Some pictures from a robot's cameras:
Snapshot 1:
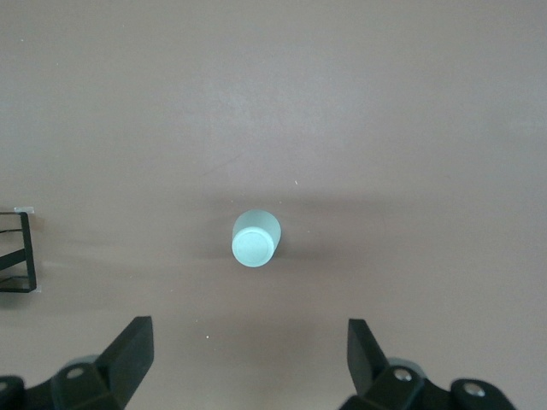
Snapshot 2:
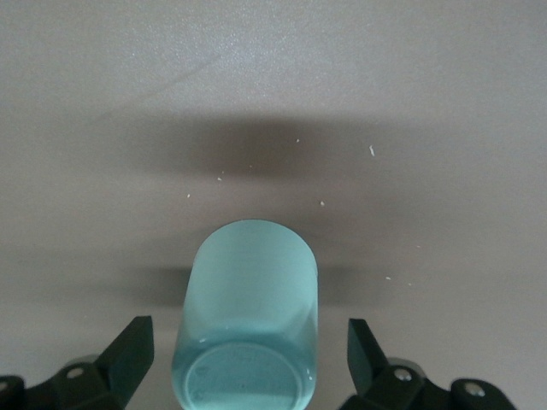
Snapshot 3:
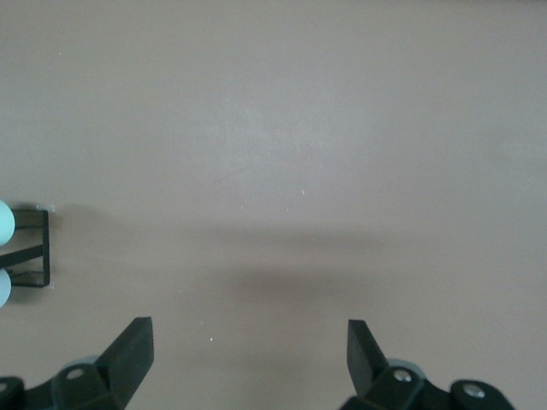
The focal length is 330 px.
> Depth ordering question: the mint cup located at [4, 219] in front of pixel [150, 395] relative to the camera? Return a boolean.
True
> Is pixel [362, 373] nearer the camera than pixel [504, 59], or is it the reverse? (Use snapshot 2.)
Pixel [362, 373] is the nearer one.
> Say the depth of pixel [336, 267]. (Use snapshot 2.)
Somewhere near 8 inches.
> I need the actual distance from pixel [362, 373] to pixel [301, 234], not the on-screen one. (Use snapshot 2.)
roughly 3 inches
